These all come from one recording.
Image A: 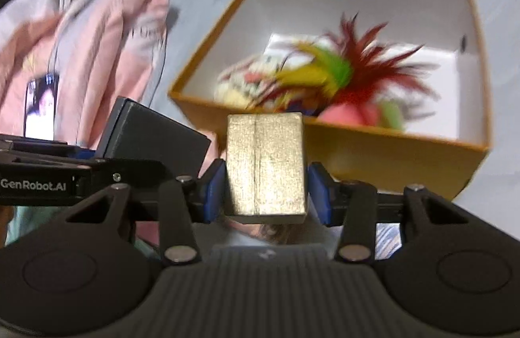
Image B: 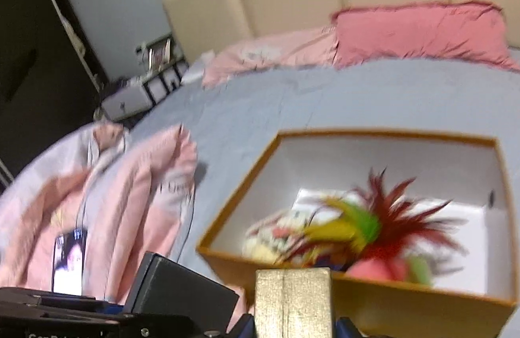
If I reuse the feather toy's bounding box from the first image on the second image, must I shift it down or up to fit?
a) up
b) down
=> b
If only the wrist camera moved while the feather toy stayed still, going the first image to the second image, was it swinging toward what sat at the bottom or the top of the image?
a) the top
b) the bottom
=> a
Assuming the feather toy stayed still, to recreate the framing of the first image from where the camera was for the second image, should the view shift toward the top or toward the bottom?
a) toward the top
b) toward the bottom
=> b
